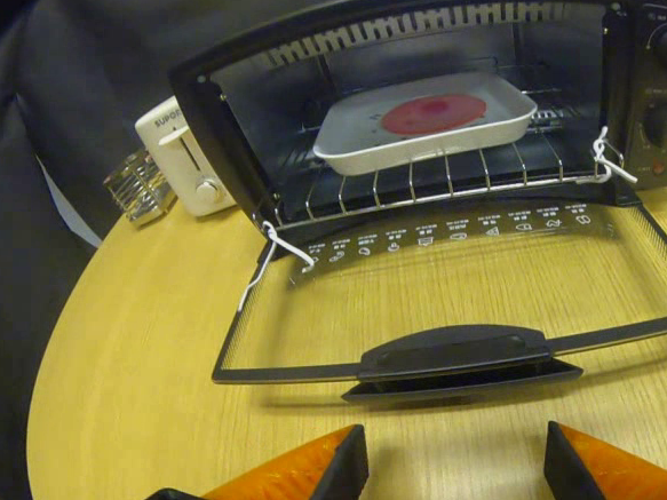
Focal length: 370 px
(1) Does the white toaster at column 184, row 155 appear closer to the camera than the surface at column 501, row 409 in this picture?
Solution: no
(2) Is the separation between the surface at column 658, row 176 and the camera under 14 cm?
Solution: no
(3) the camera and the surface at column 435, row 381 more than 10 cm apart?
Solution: yes
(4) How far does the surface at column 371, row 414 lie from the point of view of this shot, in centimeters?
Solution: ~17.5 cm
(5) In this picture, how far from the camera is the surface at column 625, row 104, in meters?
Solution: ~0.161 m
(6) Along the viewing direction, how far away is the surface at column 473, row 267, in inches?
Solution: ~8.5 in
